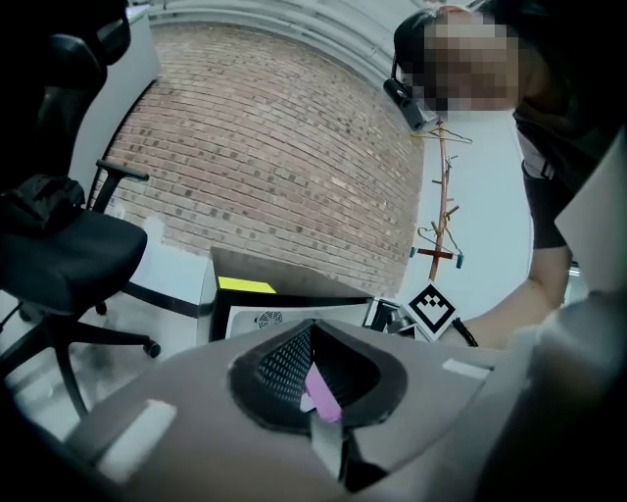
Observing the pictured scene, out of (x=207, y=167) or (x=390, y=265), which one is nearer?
(x=207, y=167)

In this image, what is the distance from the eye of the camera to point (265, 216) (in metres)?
0.81

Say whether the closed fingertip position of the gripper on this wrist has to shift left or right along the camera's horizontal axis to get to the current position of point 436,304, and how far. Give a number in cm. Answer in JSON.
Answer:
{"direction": "right", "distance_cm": 14.9}

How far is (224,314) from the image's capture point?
0.16 meters

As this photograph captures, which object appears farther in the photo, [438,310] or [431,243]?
[431,243]

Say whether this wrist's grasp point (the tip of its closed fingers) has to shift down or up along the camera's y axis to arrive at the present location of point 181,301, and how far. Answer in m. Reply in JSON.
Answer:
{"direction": "down", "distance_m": 0.235}

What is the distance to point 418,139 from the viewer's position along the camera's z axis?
130.4 cm

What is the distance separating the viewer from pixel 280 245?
2.831 feet

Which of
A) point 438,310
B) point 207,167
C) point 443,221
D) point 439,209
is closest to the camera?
point 438,310

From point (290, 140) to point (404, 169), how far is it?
3.649 ft

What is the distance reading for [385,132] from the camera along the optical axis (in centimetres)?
109.4

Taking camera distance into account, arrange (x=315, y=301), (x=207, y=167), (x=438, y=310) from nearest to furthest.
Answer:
(x=438, y=310) < (x=315, y=301) < (x=207, y=167)

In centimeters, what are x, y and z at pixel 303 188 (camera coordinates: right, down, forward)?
(-6.0, -37.1, 87.7)

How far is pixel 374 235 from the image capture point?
1.13 metres

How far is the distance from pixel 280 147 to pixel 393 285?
145.4cm

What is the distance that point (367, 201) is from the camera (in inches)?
42.22

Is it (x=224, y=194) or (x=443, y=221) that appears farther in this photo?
(x=224, y=194)

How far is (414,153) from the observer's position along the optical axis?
50.15 inches

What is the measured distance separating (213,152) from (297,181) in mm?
528

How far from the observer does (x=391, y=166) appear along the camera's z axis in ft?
3.75

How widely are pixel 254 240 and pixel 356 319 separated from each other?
659mm

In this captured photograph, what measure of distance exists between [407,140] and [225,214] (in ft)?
6.02

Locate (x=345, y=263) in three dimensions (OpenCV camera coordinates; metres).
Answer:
(0.233, 0.105, 1.046)

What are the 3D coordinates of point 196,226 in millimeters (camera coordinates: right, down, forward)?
(-629, -117, 676)

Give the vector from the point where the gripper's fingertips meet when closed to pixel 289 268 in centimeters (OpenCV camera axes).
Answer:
(-8.6, 1.2, 37.6)

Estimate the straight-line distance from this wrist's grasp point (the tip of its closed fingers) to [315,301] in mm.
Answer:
155

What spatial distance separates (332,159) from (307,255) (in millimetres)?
684
